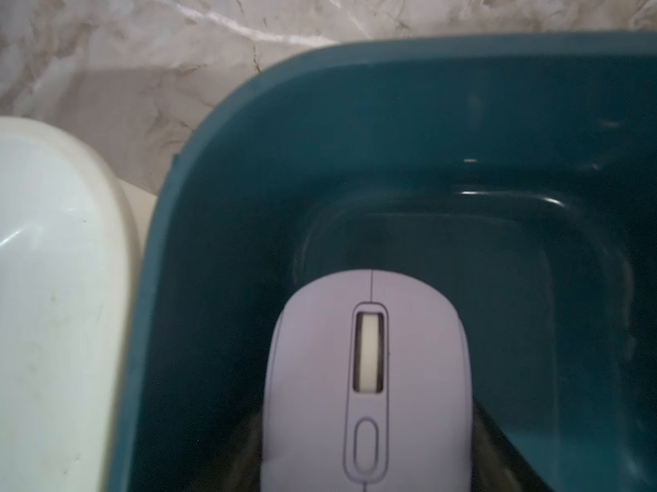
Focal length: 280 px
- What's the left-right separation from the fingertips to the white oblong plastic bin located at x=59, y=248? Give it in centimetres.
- 16 cm left, approximately.
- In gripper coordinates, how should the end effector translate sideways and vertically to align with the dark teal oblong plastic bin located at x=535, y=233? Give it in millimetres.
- Move 67 mm right and 42 mm up.
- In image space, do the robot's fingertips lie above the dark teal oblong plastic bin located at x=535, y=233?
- No.
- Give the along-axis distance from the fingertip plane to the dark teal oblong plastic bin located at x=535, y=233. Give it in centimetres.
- About 4 cm.
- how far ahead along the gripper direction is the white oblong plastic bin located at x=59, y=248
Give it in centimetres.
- Something like 6 cm.
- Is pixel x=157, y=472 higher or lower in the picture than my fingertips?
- Pixel x=157, y=472 is lower in the picture.
